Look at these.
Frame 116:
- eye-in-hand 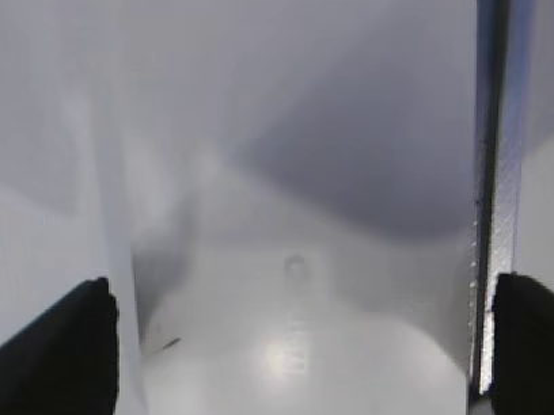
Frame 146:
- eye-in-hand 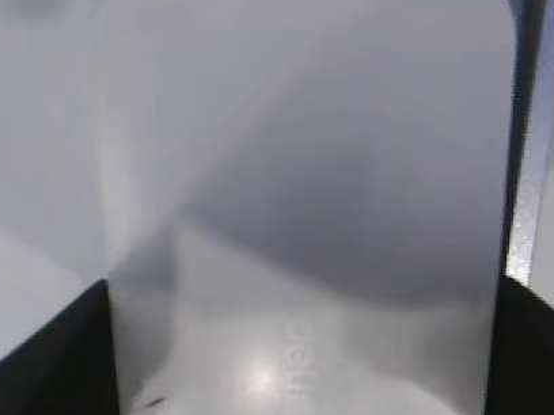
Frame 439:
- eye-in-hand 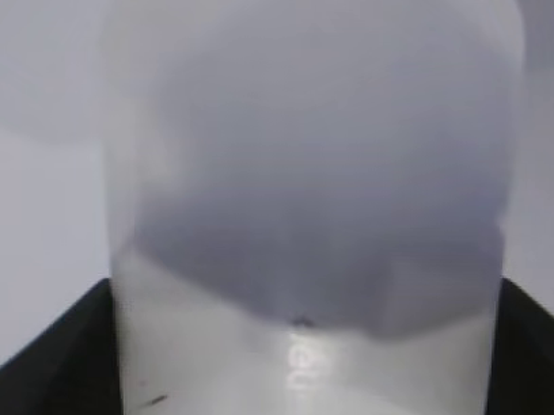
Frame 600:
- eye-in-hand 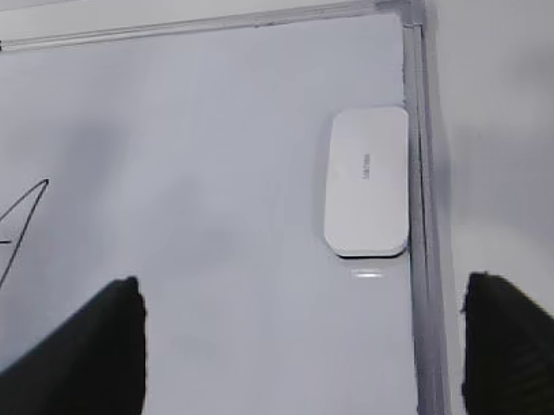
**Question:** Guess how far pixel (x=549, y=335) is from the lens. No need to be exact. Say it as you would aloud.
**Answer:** nine centimetres

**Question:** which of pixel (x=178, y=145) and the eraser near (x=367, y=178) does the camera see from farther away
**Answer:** pixel (x=178, y=145)

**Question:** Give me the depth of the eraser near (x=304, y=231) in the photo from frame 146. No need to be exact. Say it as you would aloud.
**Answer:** ten centimetres

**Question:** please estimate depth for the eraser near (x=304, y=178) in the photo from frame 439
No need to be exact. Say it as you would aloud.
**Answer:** ten centimetres

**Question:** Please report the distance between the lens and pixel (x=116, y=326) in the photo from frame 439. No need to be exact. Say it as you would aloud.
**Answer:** eleven centimetres

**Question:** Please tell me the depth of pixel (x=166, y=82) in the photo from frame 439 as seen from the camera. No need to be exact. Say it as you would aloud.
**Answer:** ten centimetres

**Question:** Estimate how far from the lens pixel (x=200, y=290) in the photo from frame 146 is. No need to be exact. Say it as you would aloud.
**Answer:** eleven centimetres

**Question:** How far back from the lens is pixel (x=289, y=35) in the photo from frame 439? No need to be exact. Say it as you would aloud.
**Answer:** nine centimetres

